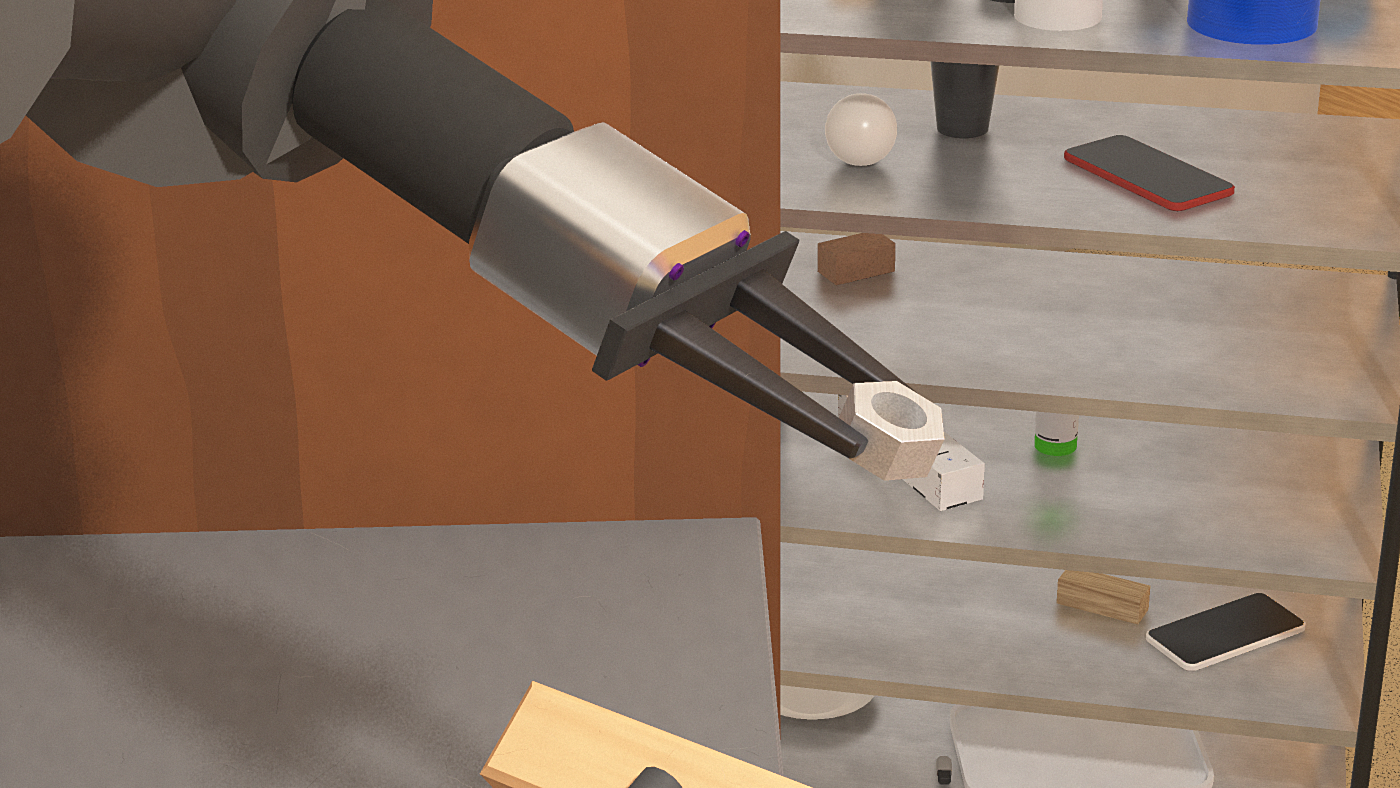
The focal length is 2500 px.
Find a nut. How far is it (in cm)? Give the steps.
Pixel: (894, 429)
Opposite edges: (843, 408), (937, 452)
Size in pixels = √((937 − 843)² + (452 − 408)²) = 104 px
Real size ≈ 2.8 cm
Depth = focal length × real size ÷ size in pixels = 2500 × 2.8 ÷ 104 = 67.3 cm
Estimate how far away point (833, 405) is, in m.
2.60
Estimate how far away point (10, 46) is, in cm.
52.9
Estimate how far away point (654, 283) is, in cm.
68.0
